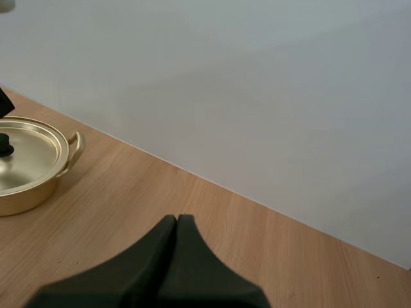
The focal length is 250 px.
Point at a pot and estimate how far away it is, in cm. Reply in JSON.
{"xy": [25, 176], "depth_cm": 33.6}
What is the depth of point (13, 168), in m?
0.335
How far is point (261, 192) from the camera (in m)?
0.514
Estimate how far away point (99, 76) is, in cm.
46.7
